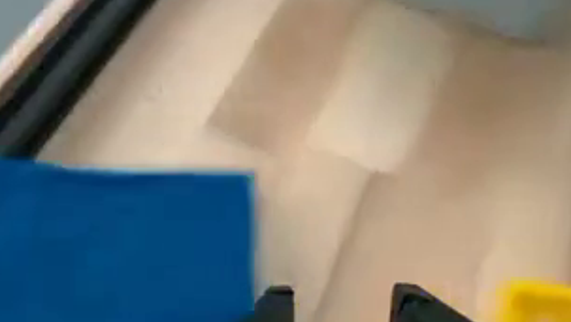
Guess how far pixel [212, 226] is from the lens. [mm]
219 millimeters
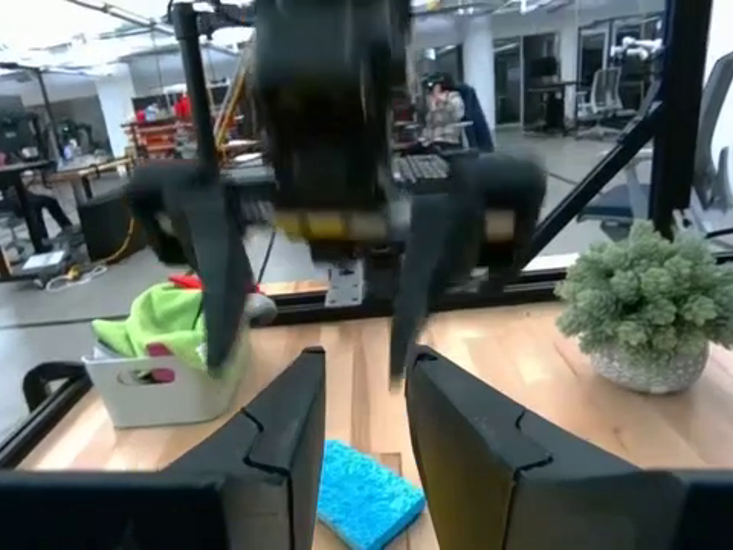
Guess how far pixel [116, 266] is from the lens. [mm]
3999 millimeters
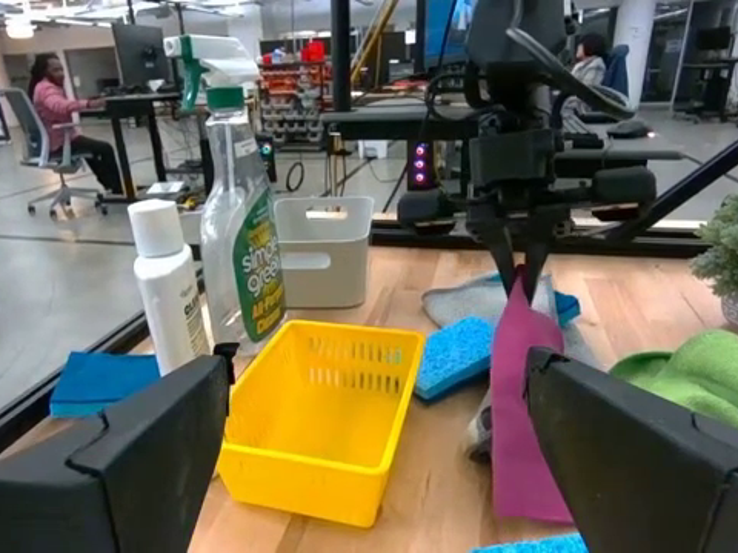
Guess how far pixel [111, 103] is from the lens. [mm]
3545 millimeters
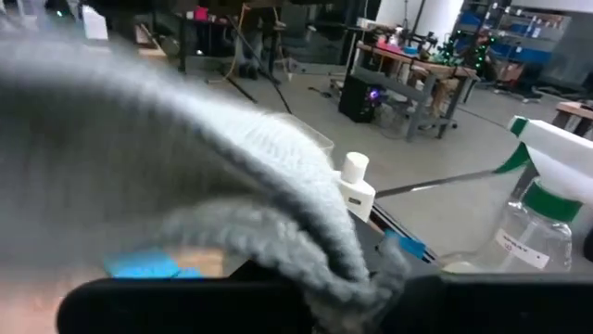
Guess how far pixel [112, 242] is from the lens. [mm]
77 millimeters
